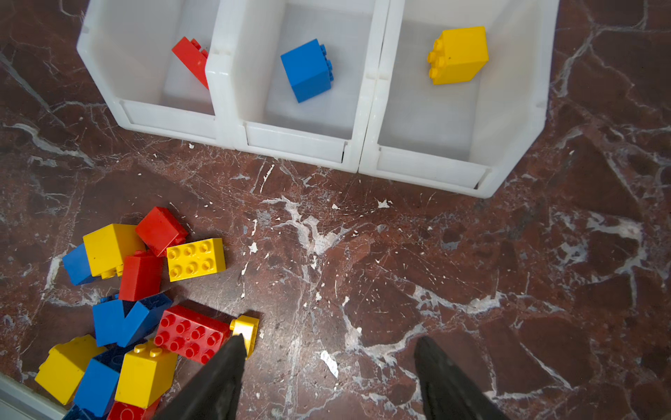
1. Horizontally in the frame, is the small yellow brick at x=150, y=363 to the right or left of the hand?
Left.
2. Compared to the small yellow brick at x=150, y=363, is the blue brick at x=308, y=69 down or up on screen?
Up.
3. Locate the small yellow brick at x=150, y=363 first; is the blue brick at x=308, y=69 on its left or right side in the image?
Right.
